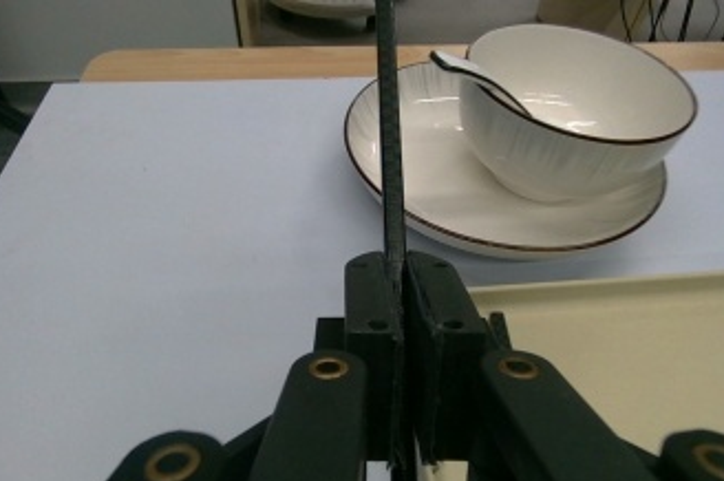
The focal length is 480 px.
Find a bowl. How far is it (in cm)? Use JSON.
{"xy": [610, 104], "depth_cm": 27.4}
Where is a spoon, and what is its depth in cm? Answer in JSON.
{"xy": [455, 65], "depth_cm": 20.7}
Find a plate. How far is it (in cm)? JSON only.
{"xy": [464, 210], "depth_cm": 26.7}
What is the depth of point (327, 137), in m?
0.320
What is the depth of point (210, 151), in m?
0.308
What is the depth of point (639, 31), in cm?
146.5
